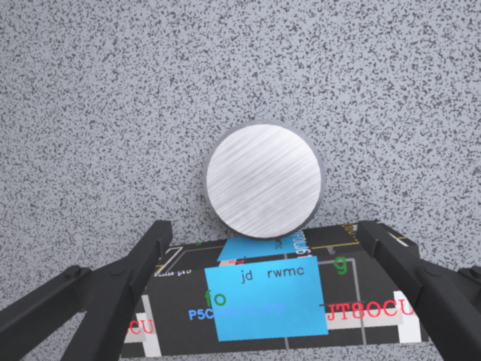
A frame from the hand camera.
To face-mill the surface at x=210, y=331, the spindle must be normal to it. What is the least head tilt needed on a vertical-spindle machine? 0 degrees
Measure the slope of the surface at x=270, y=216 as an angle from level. 0 degrees
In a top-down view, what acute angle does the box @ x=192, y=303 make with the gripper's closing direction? 10 degrees
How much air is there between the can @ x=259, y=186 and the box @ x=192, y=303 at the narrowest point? 5mm
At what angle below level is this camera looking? 80 degrees
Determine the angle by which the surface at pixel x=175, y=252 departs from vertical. 0 degrees
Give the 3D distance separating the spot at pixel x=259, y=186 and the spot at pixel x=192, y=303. 89mm
